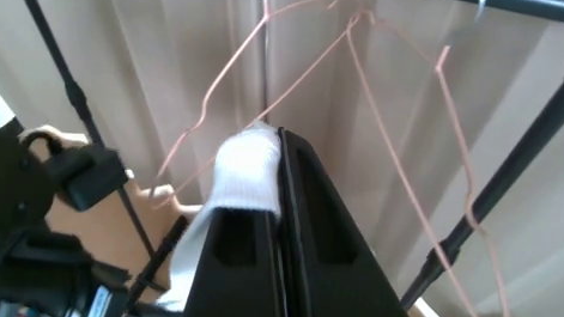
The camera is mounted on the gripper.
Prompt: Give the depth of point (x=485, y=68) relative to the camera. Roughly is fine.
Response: Maybe 59 centimeters.

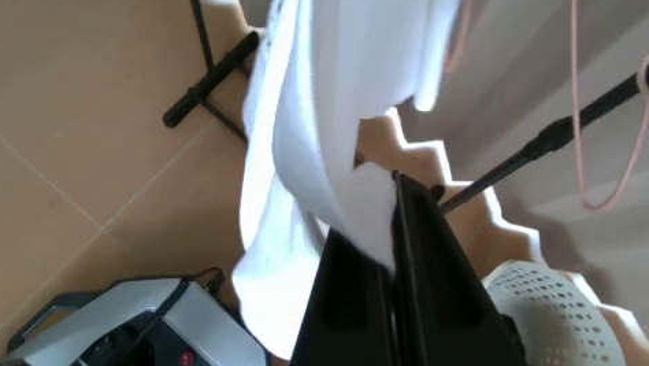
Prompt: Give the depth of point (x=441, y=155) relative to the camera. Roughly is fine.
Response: Maybe 139 centimeters.

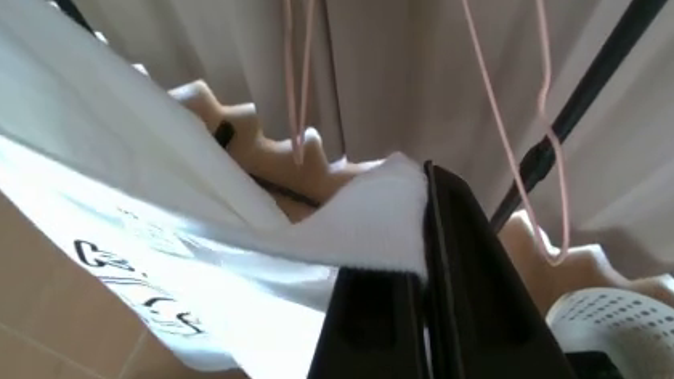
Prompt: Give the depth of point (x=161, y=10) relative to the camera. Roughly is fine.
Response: Maybe 122 centimeters.

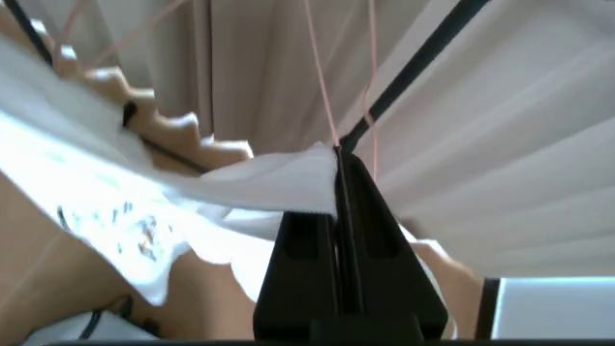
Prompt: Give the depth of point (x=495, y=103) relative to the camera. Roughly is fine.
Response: Maybe 63 centimeters.

